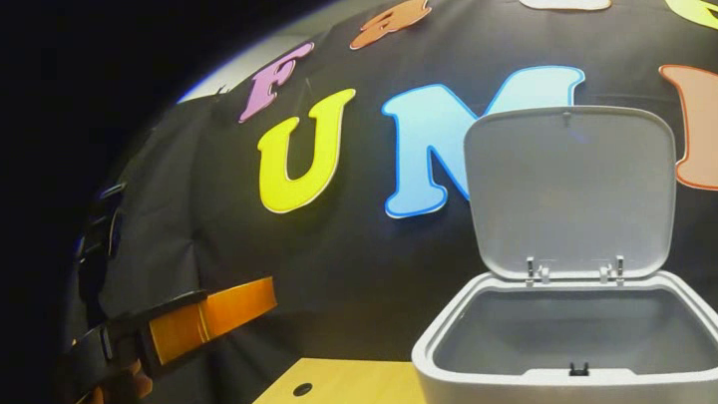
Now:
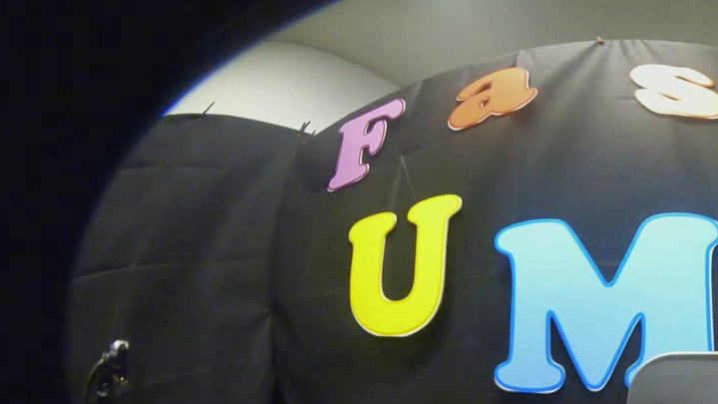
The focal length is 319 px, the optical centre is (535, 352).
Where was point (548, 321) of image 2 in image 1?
[429, 154]
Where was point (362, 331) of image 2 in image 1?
[270, 214]
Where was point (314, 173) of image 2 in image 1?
[227, 114]
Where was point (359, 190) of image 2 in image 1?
[267, 113]
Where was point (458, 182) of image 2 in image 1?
[354, 81]
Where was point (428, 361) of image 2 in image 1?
[330, 220]
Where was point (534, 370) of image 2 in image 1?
[419, 194]
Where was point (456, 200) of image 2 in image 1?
[350, 91]
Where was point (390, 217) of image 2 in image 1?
[293, 120]
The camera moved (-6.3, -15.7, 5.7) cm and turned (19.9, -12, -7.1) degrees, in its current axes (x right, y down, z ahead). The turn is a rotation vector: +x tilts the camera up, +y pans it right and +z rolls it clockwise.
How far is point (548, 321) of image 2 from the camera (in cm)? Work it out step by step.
In image 1: (429, 154)
Lens distortion: too large to triangulate
Depth by eye ≈ 49.0 cm
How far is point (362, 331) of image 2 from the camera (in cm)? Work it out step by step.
In image 1: (270, 214)
Lens distortion: too large to triangulate
Depth by eye ≈ 62.3 cm
